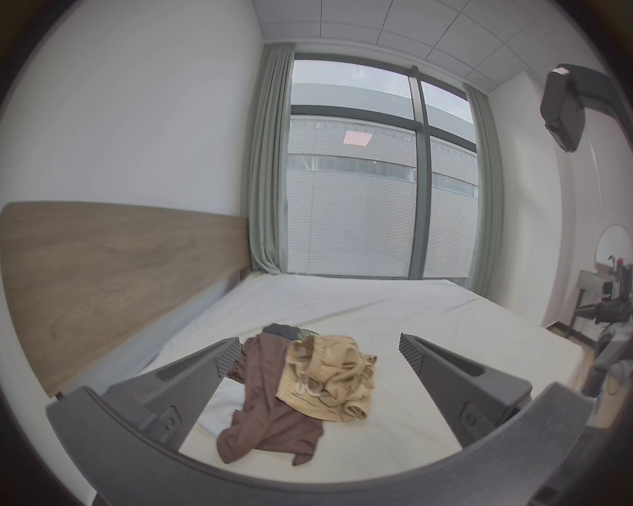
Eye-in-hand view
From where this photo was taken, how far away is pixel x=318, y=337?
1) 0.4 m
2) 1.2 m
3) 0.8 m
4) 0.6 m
1
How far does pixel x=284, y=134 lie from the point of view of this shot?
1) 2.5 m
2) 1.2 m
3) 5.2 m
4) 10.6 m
2
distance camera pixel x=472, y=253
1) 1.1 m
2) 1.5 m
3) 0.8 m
2
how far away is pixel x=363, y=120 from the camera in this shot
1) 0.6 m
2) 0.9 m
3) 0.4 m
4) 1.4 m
4
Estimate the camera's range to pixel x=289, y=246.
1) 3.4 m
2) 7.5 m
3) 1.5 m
3
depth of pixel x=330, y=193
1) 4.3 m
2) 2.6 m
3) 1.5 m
3
